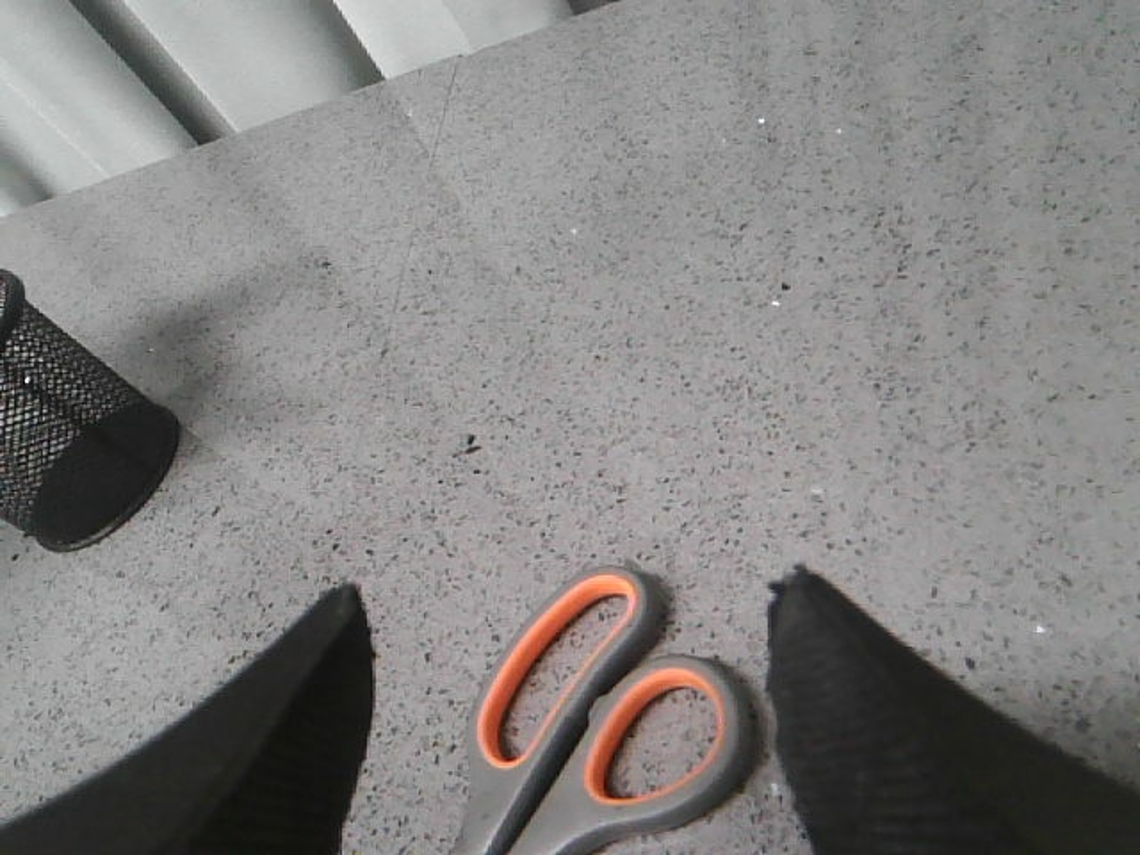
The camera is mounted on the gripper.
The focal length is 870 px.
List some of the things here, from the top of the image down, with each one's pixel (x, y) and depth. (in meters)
1. black mesh pen holder: [81, 449]; 0.390 m
2. gray and orange scissors: [551, 798]; 0.237 m

